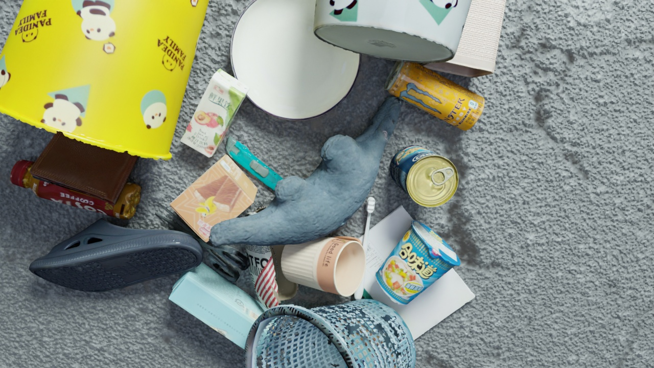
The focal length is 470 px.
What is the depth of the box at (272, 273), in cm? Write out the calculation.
Opposite edges: (256, 245), (272, 307)
Actual span parallel to the image plane: about 10.3 cm
Span in the image = sqrt((272 - 256)^2 + (307 - 245)^2) = 64 px
Distance = focal length * actual span / span in the image = 470 * 10.3 / 64 = 75.6 cm
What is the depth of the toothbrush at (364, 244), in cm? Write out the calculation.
Opposite edges: (371, 196), (358, 299)
Actual span parallel to the image plane: about 17.1 cm
Span in the image = sqrt((371 - 358)^2 + (299 - 196)^2) = 104 px
Distance = focal length * actual span / span in the image = 470 * 17.1 / 104 = 77.3 cm
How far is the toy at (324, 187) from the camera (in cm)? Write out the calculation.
Opposite edges: (211, 243), (400, 100)
Actual span parallel to the image plane: about 35.3 cm
Span in the image = sqrt((400 - 211)^2 + (243 - 100)^2) = 237 px
Distance = focal length * actual span / span in the image = 470 * 35.3 / 237 = 70.0 cm
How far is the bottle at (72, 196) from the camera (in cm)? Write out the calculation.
Opposite edges: (10, 176), (138, 204)
Actual span parallel to the image plane: about 19.8 cm
Span in the image = sqrt((138 - 10)^2 + (204 - 176)^2) = 131 px
Distance = focal length * actual span / span in the image = 470 * 19.8 / 131 = 71.0 cm
